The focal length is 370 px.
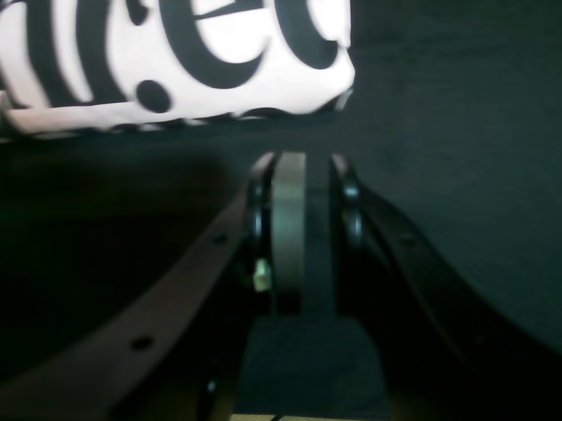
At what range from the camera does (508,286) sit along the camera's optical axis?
20.8 cm

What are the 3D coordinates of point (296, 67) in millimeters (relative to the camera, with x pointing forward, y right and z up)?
(154, 7, 58)

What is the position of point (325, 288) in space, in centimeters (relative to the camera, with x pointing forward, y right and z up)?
(21.4, 2.6, -4.5)

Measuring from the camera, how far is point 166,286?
0.073m

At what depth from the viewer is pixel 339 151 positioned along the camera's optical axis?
0.656 feet

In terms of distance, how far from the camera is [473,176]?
0.649 feet

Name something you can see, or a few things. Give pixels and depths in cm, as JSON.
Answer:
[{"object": "shirt", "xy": [133, 55], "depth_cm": 15.4}, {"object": "black cloth", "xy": [556, 170], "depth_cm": 19.5}]

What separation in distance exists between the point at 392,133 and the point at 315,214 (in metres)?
0.060

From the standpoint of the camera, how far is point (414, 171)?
0.654ft

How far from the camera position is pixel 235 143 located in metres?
0.203

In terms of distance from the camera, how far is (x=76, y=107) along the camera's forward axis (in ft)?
0.546

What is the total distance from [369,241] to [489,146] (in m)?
0.147

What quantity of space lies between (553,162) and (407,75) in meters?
0.095

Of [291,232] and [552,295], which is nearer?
[291,232]

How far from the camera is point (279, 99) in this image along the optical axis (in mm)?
163

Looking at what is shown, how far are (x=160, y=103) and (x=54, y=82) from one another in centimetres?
4.2

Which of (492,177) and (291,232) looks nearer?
(291,232)

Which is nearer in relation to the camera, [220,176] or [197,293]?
[197,293]
